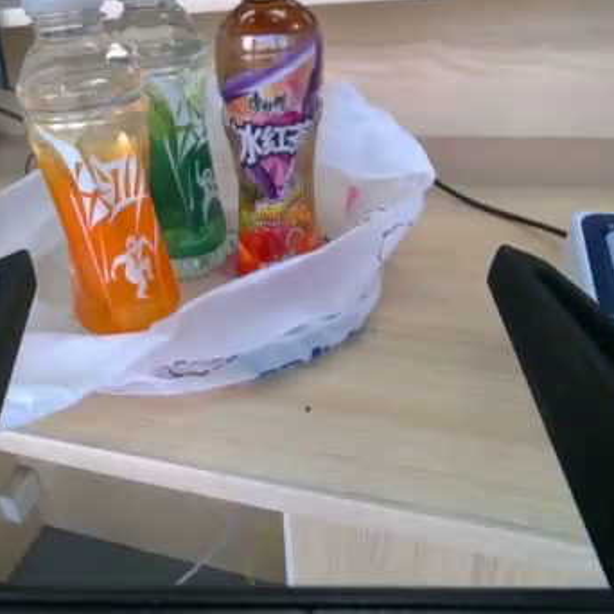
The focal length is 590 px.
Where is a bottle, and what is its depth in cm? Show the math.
Position in the image: (79, 92)
Endpoints: (37, 156), (147, 139)
Apparent size = √((147 − 37)² + (156 − 139)²) = 111 px
Real size ≈ 5.8 cm
Distance from the camera = focal length × real size ÷ apparent size = 590 × 5.8 ÷ 111 = 30.8 cm
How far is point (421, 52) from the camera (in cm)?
62.0
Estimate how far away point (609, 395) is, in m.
0.087
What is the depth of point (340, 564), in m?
0.298
